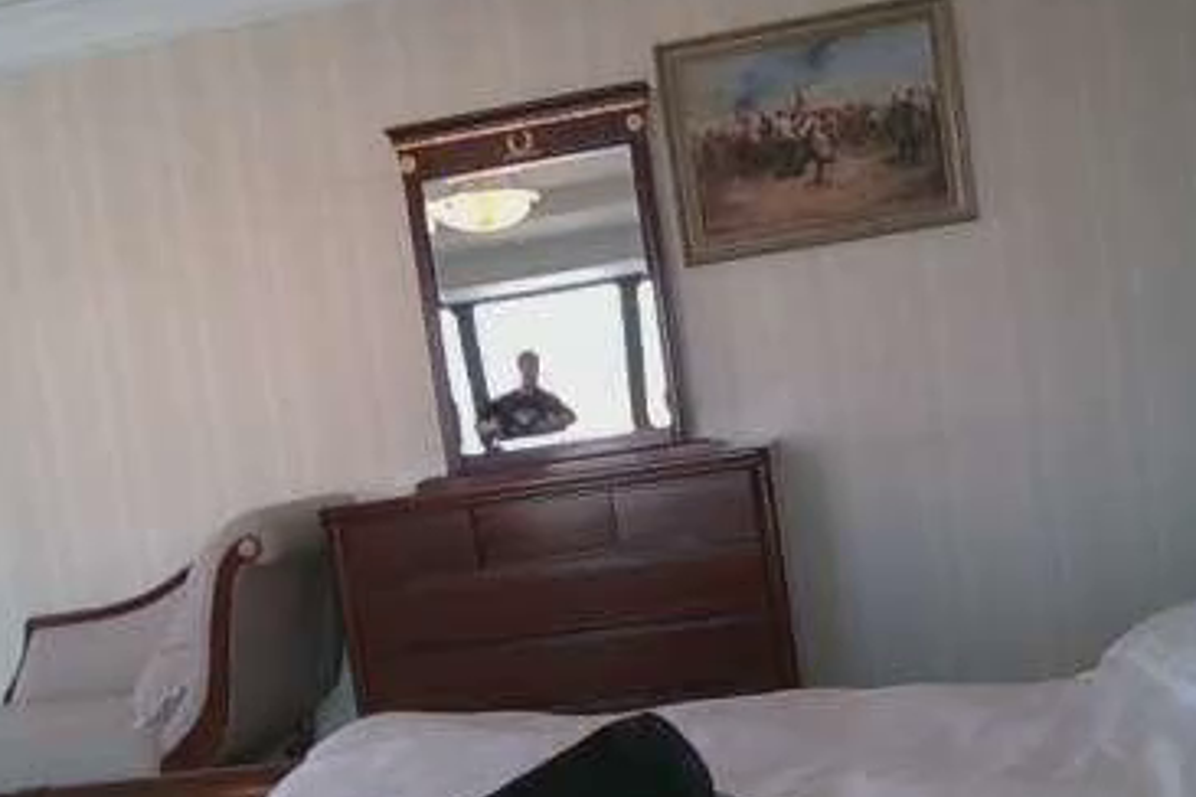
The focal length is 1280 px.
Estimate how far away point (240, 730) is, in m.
3.199
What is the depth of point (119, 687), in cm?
377.6
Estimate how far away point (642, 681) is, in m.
3.236
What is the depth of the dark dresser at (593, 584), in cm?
330.5
